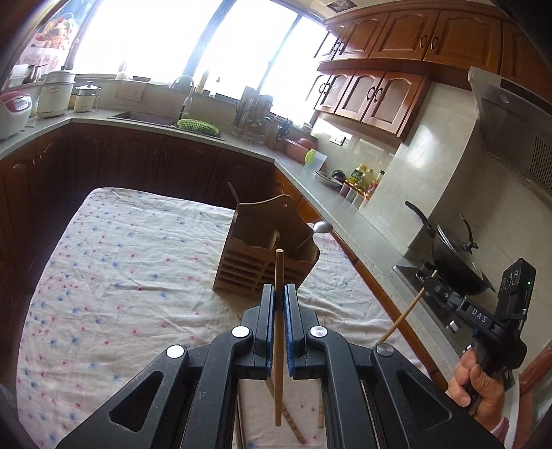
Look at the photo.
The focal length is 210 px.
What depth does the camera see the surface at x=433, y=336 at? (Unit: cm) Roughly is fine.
~42 cm

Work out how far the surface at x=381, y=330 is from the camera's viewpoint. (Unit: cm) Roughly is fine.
~48 cm

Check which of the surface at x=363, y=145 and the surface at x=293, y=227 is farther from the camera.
The surface at x=363, y=145

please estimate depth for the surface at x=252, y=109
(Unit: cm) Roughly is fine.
~150 cm

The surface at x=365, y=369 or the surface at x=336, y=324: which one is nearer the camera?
The surface at x=365, y=369

